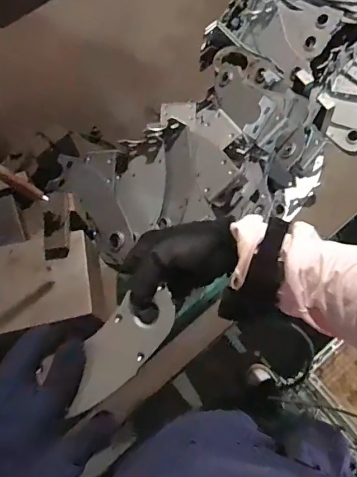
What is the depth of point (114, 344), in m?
0.396
